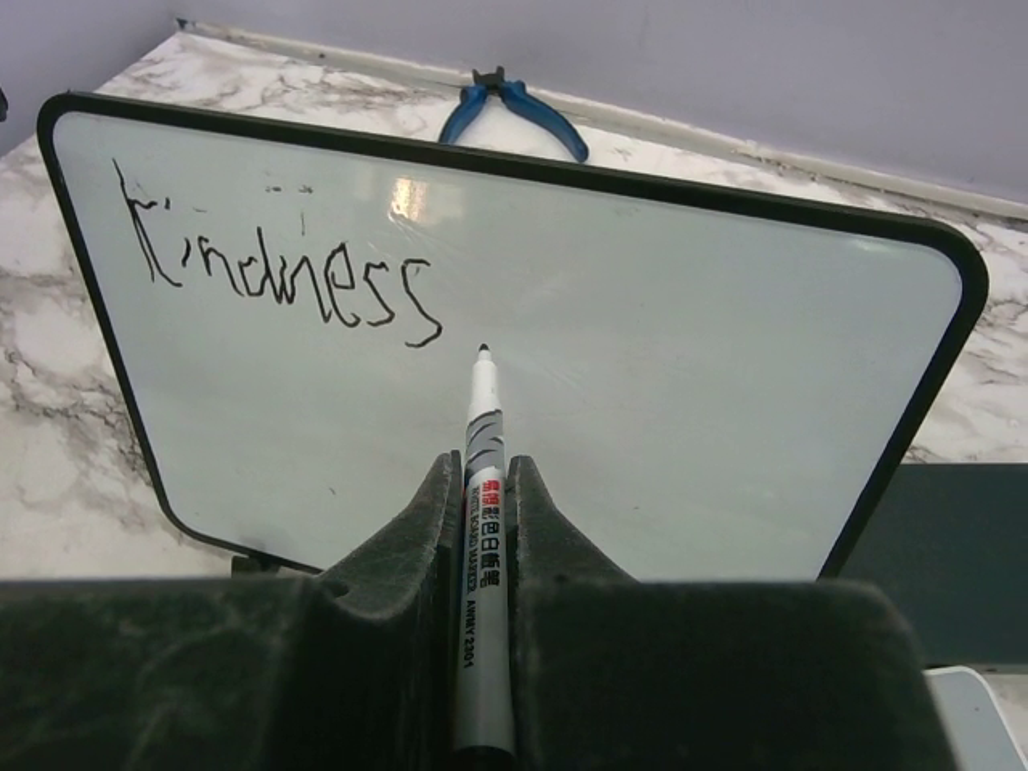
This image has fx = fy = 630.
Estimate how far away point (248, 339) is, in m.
0.241
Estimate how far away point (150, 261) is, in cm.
23.3
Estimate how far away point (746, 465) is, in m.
0.208
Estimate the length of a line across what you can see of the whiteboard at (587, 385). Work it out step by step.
Physical size ≈ 29.9 cm
Endpoints: (100, 317), (913, 431)
Size in the image = √((913 − 100)² + (431 − 317)²) = 821 px
